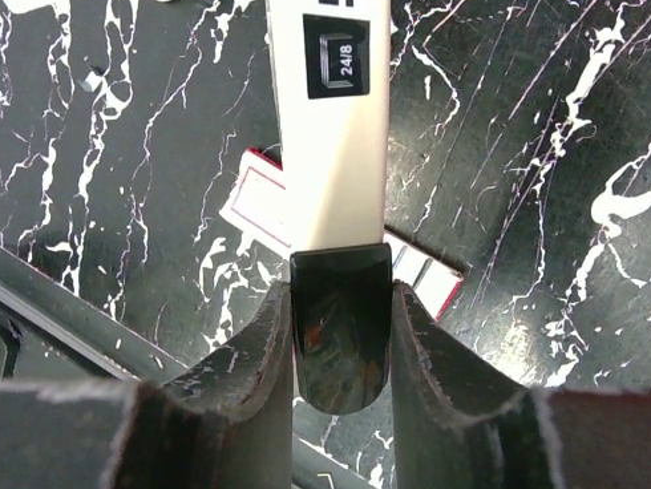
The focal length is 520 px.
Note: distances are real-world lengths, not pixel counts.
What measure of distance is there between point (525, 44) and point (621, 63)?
1.58 inches

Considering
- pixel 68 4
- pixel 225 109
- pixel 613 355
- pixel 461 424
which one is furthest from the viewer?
pixel 68 4

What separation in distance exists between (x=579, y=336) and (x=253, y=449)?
7.94 inches

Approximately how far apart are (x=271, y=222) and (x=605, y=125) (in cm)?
16.3

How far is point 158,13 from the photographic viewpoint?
0.302 metres

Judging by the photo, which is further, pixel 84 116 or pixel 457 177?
pixel 84 116

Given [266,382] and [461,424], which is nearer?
[461,424]

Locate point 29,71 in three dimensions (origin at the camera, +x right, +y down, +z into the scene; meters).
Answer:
(-0.196, -0.115, 0.350)

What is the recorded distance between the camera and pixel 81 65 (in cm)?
33.0

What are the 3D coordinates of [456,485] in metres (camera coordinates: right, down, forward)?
(0.014, 0.026, 0.056)

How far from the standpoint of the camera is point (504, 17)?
224 millimetres

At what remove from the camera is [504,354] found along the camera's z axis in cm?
24.1

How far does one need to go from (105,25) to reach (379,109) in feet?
0.893

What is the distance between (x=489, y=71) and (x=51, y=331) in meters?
0.331

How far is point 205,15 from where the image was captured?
289mm

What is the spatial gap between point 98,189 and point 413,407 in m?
0.305

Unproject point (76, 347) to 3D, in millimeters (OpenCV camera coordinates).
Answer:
(-169, 70, 364)

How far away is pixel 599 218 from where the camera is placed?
8.56 inches

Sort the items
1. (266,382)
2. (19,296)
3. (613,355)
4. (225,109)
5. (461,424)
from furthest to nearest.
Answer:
(19,296) > (225,109) > (613,355) > (266,382) > (461,424)

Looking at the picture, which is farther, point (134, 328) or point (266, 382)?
point (134, 328)

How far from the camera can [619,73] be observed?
20.8cm

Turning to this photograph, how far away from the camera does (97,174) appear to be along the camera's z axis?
1.097 feet

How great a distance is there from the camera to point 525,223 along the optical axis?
0.756ft
